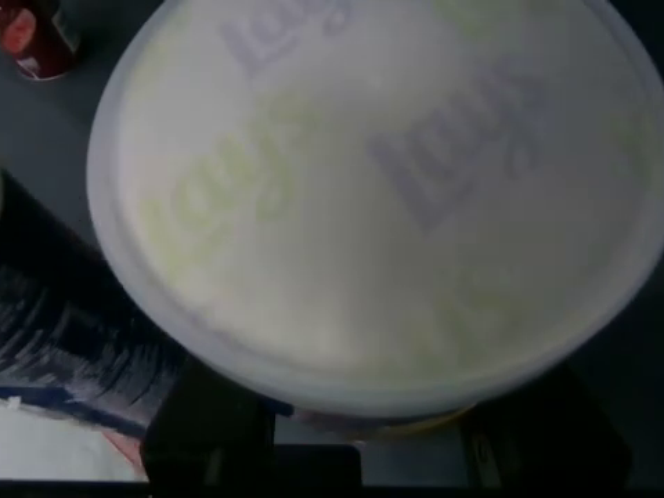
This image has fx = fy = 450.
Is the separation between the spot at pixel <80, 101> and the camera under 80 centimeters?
Yes.
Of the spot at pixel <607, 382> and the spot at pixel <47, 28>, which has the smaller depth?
The spot at pixel <607, 382>.
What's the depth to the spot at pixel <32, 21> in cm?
Roughly 35.7 centimeters.
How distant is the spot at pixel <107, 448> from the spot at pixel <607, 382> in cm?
Roughly 28.7 centimeters.
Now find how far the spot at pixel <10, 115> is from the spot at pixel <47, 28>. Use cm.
Roughly 8.4 centimeters.
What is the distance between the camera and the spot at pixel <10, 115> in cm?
Roughly 39.1 centimeters.
